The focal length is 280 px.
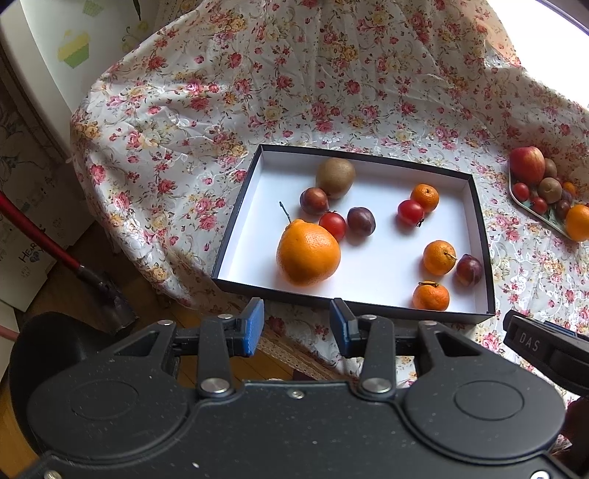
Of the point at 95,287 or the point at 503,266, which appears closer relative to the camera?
the point at 503,266

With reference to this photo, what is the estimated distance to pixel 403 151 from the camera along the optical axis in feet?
1.37

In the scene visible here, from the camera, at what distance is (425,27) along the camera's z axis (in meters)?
0.32

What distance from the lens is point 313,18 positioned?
329mm

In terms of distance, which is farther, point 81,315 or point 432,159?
point 81,315

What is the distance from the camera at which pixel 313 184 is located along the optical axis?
379mm

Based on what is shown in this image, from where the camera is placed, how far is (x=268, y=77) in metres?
0.38

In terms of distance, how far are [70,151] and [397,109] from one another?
0.53 meters

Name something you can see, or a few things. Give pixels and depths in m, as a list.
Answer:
- white floor (375, 258): 0.318 m
- kiwi (335, 178): 0.336 m
- small tray (529, 212): 0.344 m

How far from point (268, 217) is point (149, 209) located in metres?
0.18

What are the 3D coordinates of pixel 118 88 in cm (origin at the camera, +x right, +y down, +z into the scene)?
(-24.4, -20.6, 27.3)

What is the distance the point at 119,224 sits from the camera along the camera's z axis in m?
0.31

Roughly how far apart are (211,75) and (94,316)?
79.0cm

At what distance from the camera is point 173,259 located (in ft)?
1.24

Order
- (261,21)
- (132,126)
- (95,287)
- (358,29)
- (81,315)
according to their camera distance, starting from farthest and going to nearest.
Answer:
(81,315) > (95,287) > (358,29) > (261,21) > (132,126)

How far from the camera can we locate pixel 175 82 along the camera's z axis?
1.002 ft

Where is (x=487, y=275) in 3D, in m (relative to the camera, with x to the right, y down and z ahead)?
(0.223, 0.042, 0.264)

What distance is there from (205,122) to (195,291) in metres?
0.25
